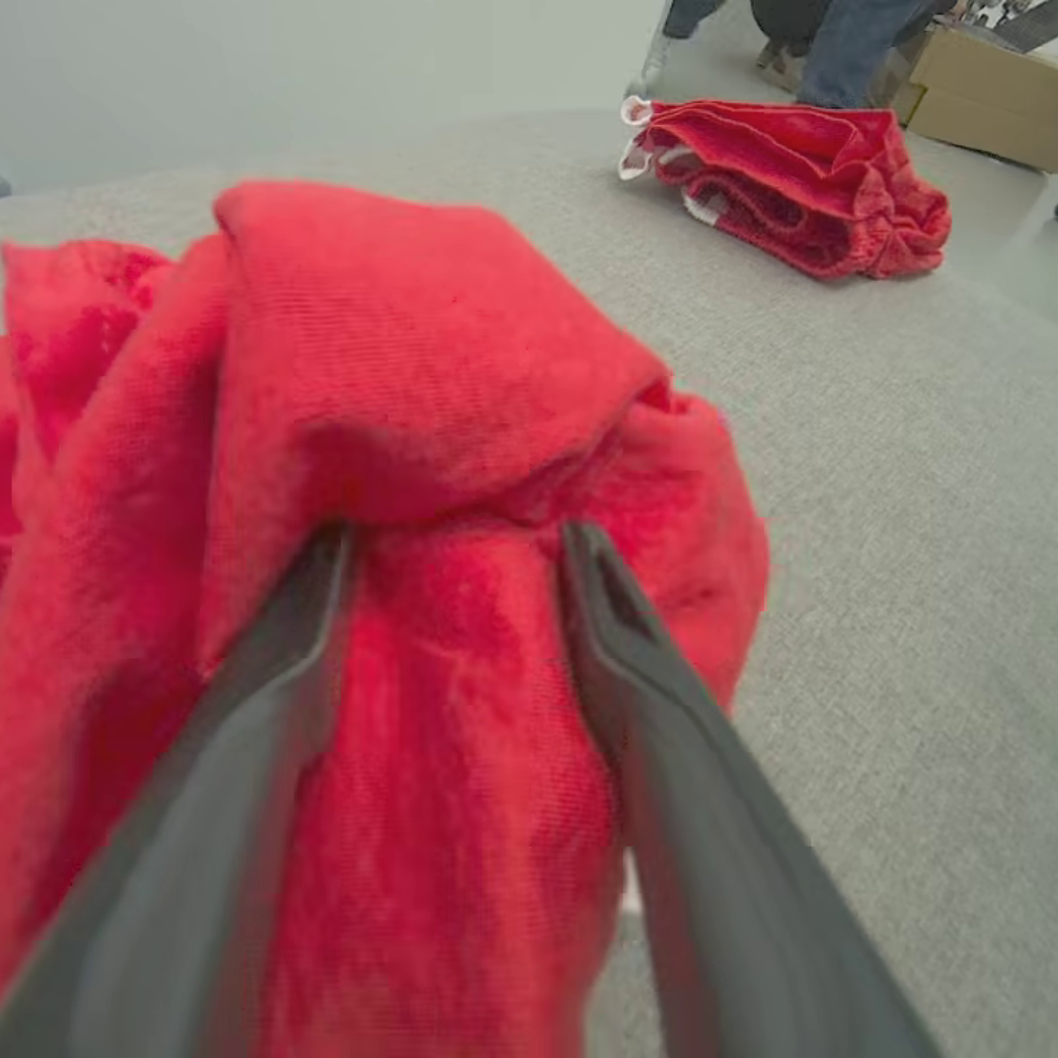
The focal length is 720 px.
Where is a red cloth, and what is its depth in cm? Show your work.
Pixel: (791, 174)
Edges: (781, 258), (790, 105)
Size in the image = √((790 - 781)² + (258 - 105)²) = 153 px
Physical size ≈ 7.4 cm
Depth = focal length · physical size / size in the image = 720 · 7.4 / 153 = 34.8 cm
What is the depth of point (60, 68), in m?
0.550
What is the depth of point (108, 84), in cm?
58.2
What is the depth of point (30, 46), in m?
0.526
